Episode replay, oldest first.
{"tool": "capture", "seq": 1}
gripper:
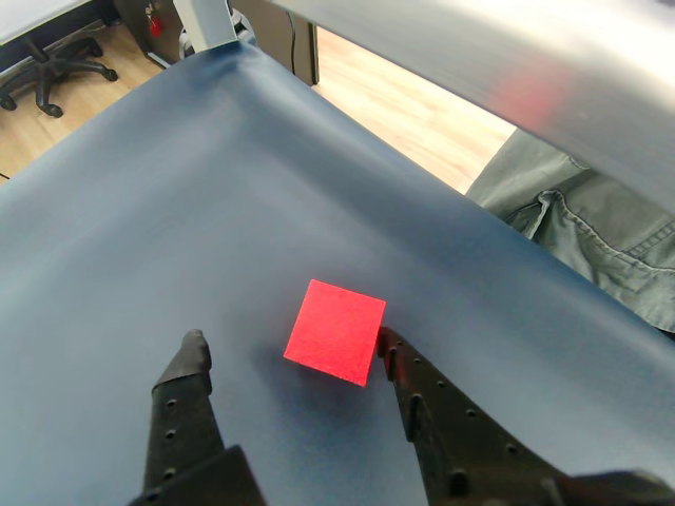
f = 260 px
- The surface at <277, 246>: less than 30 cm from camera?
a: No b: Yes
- b
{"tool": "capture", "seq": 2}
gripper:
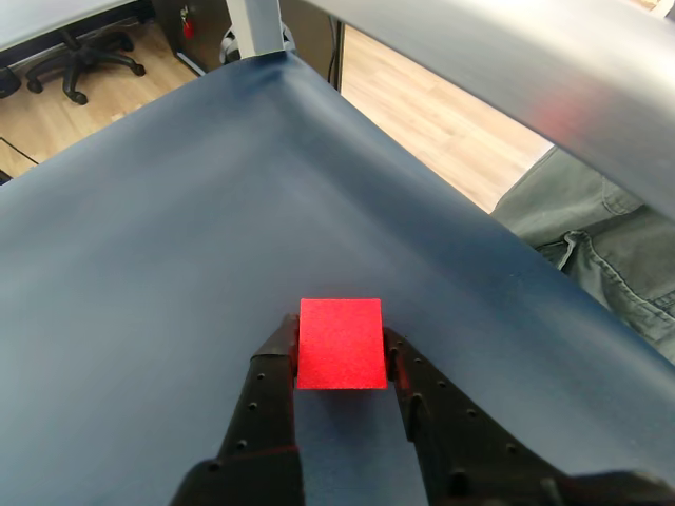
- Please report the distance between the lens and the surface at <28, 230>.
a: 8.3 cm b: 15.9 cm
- b
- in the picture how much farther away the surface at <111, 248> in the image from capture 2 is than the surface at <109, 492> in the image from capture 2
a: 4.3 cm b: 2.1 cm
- a
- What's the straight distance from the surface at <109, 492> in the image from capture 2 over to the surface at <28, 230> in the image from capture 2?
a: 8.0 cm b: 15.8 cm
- b
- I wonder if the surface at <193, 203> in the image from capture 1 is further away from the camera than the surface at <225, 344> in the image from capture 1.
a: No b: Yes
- b
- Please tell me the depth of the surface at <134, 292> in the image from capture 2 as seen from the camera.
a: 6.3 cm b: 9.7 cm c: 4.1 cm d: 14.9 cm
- d
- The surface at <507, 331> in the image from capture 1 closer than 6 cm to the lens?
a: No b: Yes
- a
